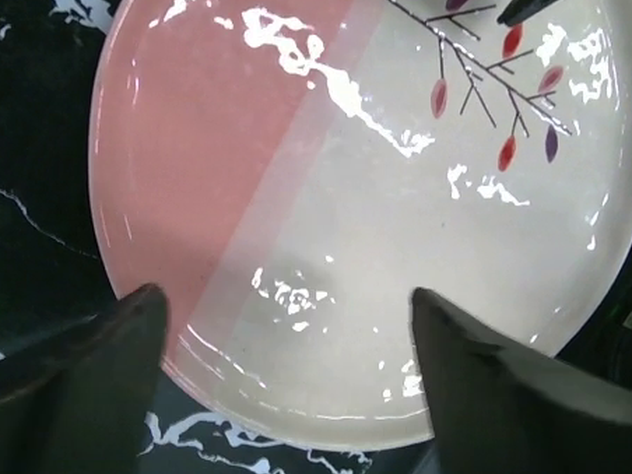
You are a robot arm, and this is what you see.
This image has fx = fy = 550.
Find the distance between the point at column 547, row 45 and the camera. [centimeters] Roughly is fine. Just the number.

20

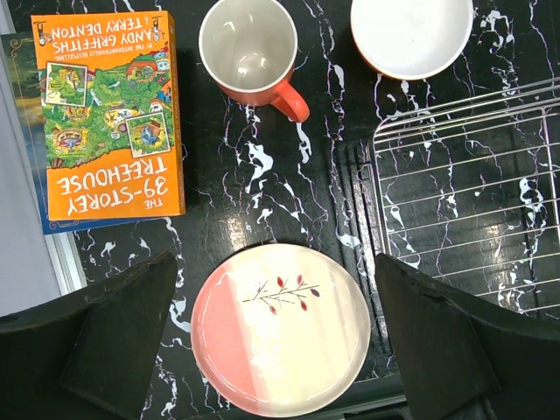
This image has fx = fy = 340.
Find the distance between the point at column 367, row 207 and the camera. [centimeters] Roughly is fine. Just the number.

40

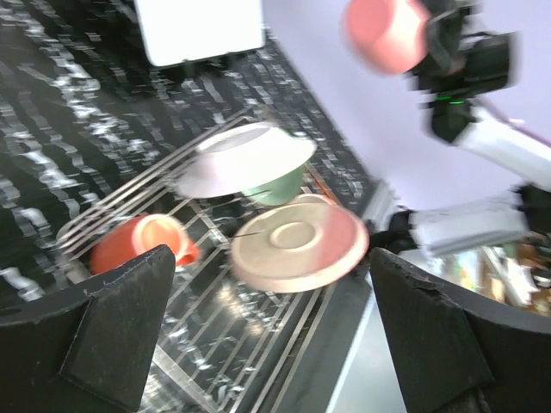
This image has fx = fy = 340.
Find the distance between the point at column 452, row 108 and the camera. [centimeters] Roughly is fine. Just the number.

49

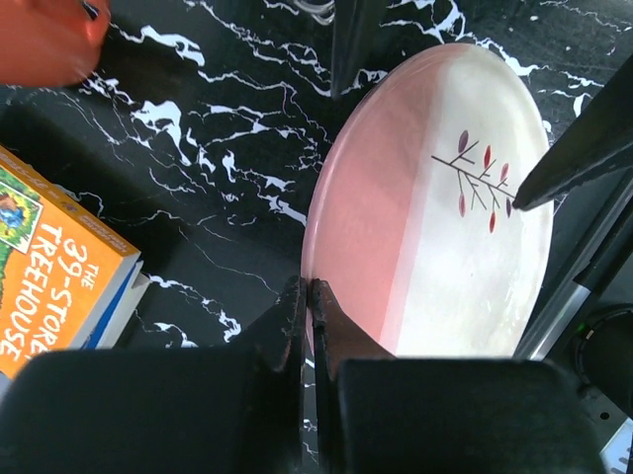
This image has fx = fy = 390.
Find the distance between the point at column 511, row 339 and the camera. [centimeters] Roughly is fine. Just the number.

25

